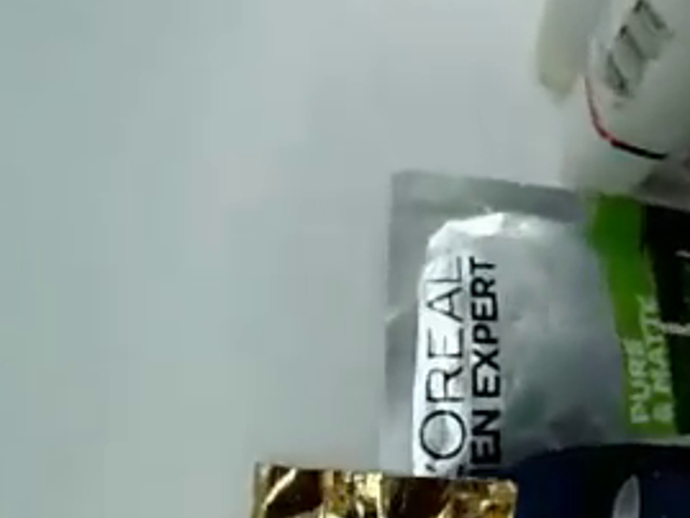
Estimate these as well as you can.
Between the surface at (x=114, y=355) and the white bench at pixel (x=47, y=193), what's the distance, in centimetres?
6.3
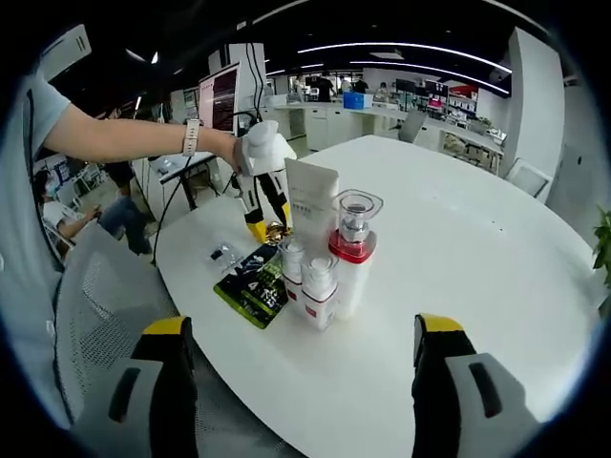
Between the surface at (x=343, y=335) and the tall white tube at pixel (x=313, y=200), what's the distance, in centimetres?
16.7
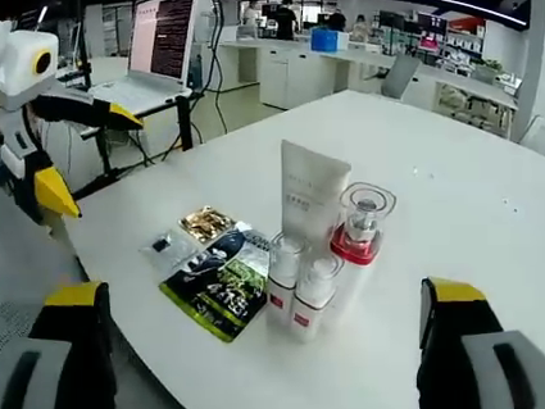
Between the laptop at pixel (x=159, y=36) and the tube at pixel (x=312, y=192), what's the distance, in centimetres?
57.7
